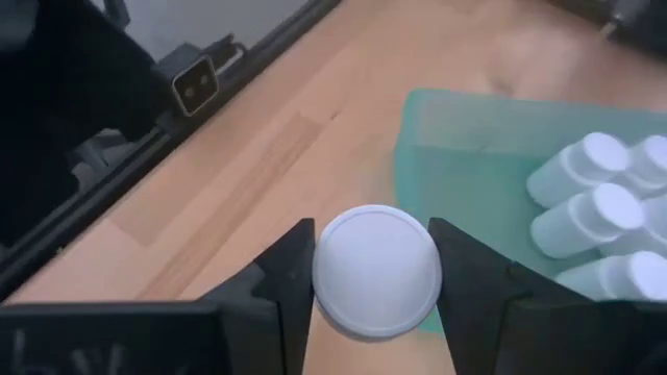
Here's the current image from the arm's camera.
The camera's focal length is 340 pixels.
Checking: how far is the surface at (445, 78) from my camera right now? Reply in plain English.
The estimated depth of the surface at (445, 78) from the camera is 37.8 cm.
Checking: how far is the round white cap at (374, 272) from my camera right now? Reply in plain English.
The estimated depth of the round white cap at (374, 272) from the camera is 9.2 cm.
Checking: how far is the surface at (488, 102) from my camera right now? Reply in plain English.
The estimated depth of the surface at (488, 102) from the camera is 27.8 cm.
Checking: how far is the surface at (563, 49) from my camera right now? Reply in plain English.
The estimated depth of the surface at (563, 49) from the camera is 42.3 cm.
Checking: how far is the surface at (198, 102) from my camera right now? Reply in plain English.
The estimated depth of the surface at (198, 102) from the camera is 30.7 cm.
